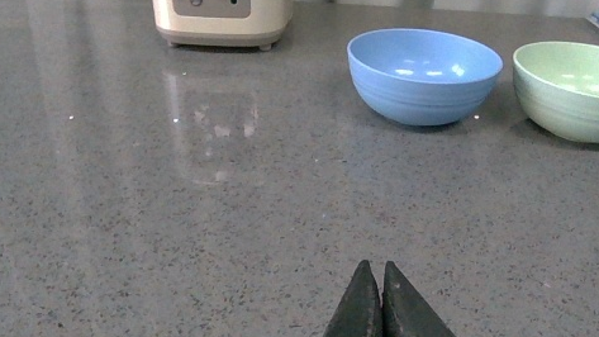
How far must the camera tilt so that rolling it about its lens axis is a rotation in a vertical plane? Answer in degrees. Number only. 31
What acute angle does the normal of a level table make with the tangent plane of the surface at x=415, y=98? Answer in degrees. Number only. 17
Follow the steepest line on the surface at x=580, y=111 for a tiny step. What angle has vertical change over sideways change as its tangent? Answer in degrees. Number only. 72
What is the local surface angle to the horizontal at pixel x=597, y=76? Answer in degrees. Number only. 54
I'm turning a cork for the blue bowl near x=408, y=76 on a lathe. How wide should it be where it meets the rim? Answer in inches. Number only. 5.0
